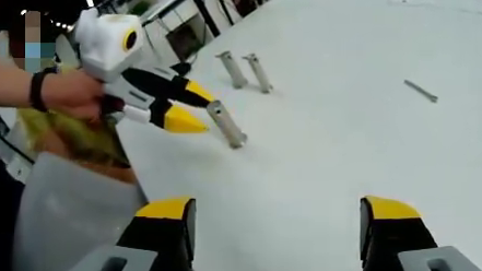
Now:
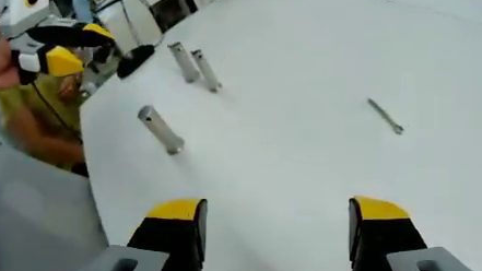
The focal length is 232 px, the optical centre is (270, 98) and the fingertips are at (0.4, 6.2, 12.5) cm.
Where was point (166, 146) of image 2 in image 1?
[230, 141]
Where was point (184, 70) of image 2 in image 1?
[232, 77]
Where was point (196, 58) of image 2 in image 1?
[250, 62]
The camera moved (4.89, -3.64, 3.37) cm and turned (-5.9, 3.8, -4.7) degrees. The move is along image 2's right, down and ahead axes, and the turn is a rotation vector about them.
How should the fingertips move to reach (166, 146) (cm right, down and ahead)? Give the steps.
Match in image 1: (230, 141)
Lens distortion: too large to triangulate
Depth by eye ≈ 23.8 cm
Right of the camera ≈ -11.7 cm
Down from the camera ≈ 5.5 cm
Offset = (right, down, depth) - fingertips = (-11.7, 5.5, 23.8) - (0.4, 6.2, 12.5) = (-12.1, -0.7, 11.3) cm
Would the fingertips close on that exact spot? no
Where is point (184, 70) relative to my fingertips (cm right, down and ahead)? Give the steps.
Match in image 1: (232, 77)
Lens distortion: too large to triangulate
Depth by eye ≈ 33.2 cm
Right of the camera ≈ -13.1 cm
Down from the camera ≈ -4.2 cm
Offset = (right, down, depth) - fingertips = (-13.1, -4.2, 33.2) - (0.4, 6.2, 12.5) = (-13.5, -10.4, 20.7) cm
Would the fingertips close on that exact spot? no
